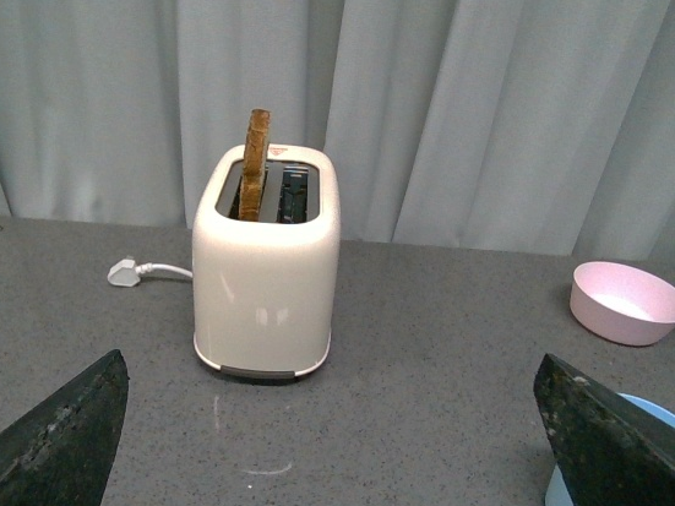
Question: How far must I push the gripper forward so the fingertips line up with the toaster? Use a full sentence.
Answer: Depth-wise, along the approach, the toaster lies in front of the fingers by 26.5 centimeters.

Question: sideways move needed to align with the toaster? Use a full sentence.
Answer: I need to move sideways to line up with the toaster, and the move is 2.4 centimeters to the left.

